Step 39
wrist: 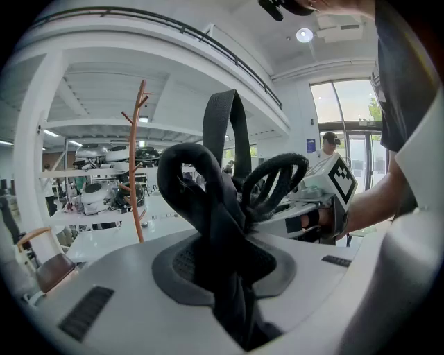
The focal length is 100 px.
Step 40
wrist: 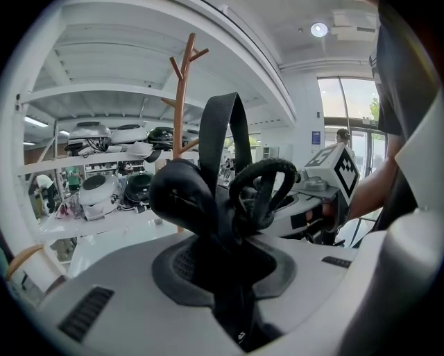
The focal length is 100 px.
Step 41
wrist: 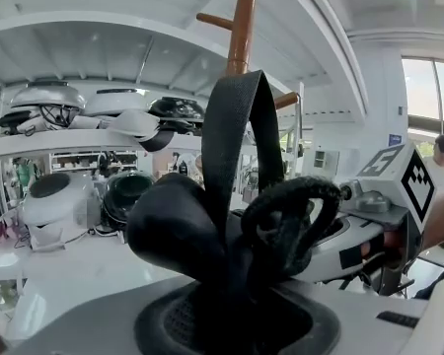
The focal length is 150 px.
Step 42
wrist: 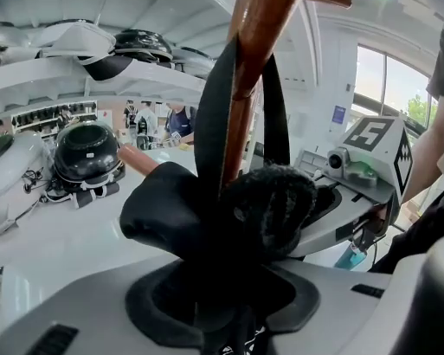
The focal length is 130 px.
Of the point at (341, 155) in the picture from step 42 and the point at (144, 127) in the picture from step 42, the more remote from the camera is the point at (144, 127) in the picture from step 42.
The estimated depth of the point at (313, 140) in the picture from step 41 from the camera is 3.9 m.
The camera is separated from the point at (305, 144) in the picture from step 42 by 3.7 m.
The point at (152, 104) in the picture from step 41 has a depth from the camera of 0.7 m.
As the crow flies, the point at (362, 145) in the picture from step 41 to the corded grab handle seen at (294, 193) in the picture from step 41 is 4.8 m.
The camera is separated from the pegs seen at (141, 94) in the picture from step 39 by 0.5 m.
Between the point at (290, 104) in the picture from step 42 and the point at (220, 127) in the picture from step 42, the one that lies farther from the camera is the point at (290, 104) in the picture from step 42.
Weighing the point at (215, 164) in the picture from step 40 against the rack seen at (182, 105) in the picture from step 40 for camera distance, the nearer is the point at (215, 164) in the picture from step 40.
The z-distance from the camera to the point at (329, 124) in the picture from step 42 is 3.2 m.
